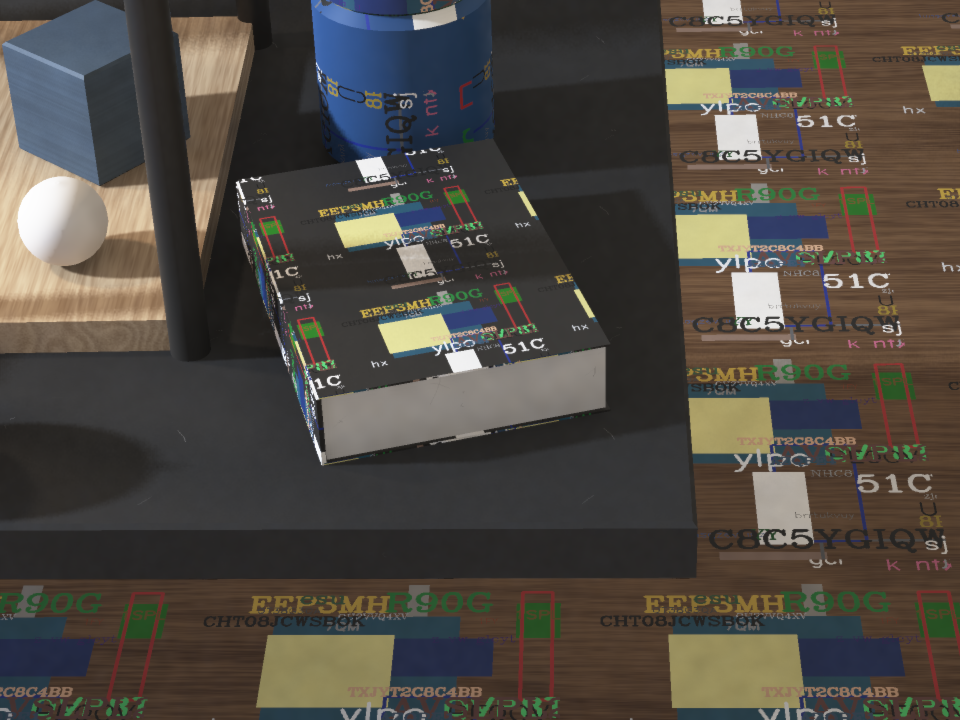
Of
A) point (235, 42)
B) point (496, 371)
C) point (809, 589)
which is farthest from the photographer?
point (809, 589)

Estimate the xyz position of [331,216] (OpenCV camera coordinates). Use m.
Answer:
(-0.069, -0.066, 1.050)

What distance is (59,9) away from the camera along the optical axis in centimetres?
131.8

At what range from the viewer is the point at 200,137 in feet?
3.783

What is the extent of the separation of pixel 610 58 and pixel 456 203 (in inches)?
8.93

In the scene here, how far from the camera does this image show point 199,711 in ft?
6.026

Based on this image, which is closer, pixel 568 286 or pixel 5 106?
pixel 568 286

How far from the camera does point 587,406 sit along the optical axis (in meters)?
0.976

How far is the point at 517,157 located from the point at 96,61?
0.219 m

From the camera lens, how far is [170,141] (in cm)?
95.5

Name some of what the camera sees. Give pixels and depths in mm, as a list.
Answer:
- book [419,301]: 989 mm

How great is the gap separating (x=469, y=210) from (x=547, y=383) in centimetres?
12.3

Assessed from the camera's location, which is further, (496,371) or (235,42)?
(235,42)

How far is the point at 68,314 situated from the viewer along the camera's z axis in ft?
3.356

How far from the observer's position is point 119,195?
1108 mm

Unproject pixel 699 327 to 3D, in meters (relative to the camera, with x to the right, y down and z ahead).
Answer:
(0.220, -0.033, 2.267)

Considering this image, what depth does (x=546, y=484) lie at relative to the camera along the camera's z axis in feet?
3.075

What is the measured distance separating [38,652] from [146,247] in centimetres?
91.1
